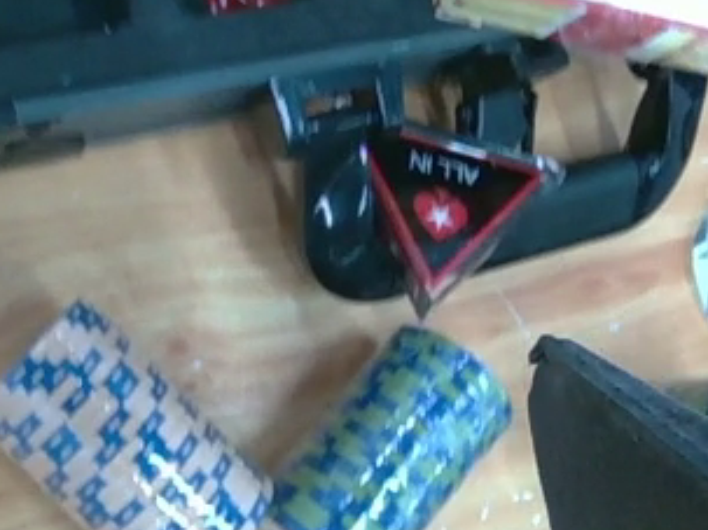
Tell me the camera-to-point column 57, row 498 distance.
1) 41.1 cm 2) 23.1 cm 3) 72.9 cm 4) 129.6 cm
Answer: 2)
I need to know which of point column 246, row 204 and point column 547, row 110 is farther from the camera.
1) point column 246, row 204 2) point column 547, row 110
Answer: 2)
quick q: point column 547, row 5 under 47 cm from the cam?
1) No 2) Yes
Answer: 2)
